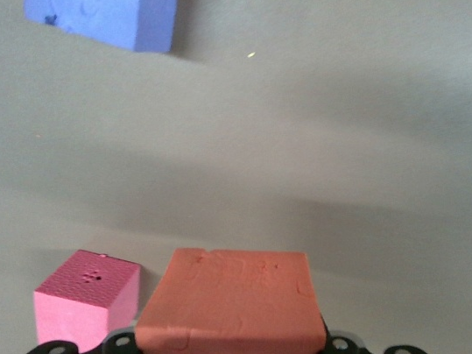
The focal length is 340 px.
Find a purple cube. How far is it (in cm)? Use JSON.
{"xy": [128, 15], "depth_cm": 17.6}
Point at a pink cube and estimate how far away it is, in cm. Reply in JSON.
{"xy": [88, 300], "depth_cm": 26.1}
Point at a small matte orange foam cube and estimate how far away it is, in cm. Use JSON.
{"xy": [231, 329], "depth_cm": 10.9}
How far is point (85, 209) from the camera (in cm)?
29.3
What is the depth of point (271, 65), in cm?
23.4
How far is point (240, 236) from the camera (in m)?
0.288
